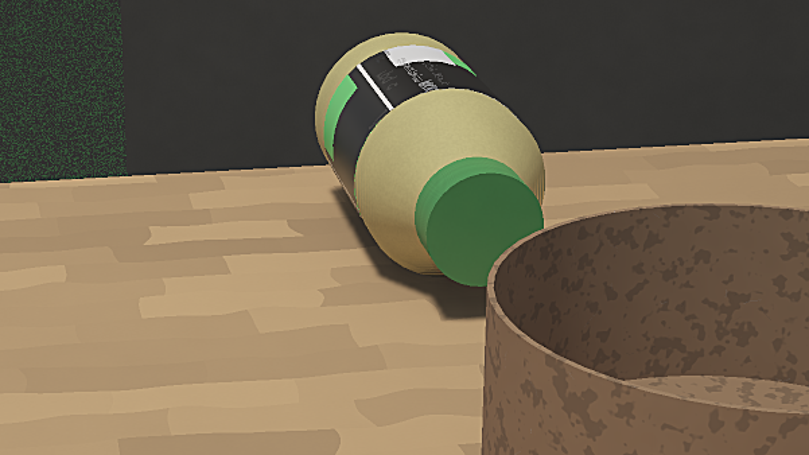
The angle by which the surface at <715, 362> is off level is 90°.
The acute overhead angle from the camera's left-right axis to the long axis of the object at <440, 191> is 77°.
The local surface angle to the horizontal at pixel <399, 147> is 55°.
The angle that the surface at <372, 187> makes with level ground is 83°.
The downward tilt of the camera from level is 20°.
